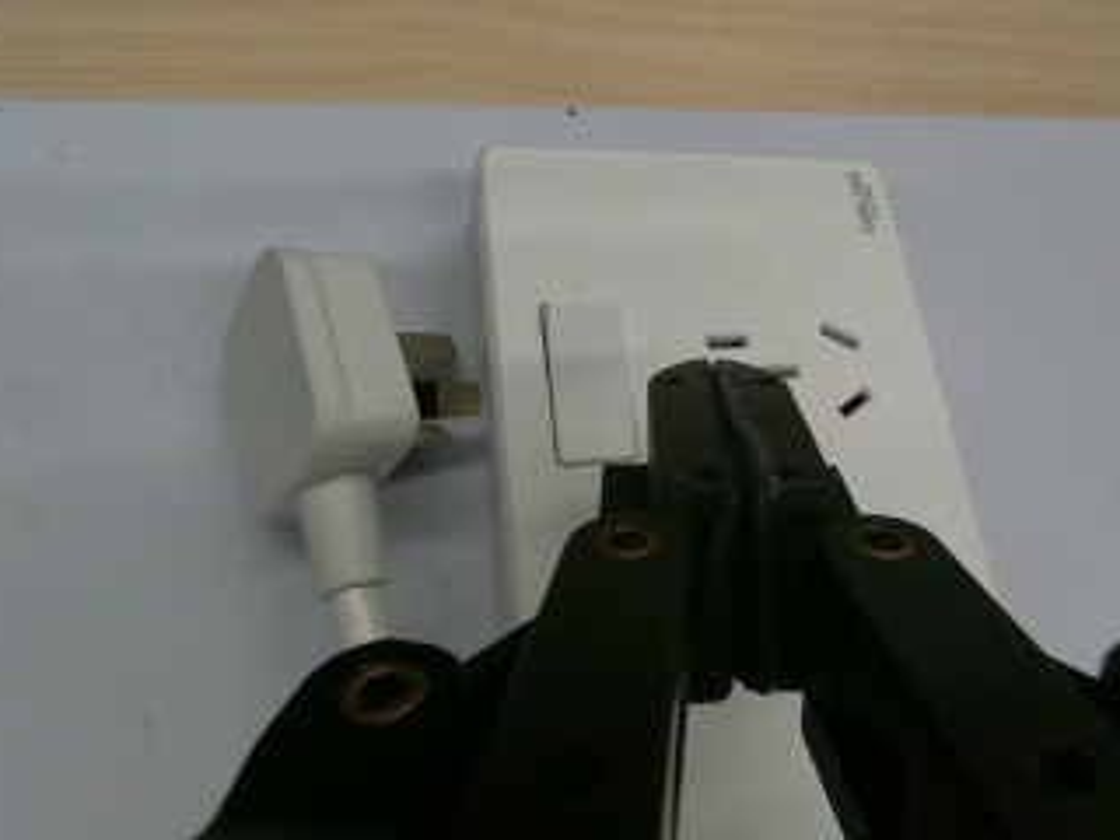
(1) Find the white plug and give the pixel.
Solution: [316, 376]
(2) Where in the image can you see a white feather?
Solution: No white feather visible
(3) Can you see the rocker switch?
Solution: Yes
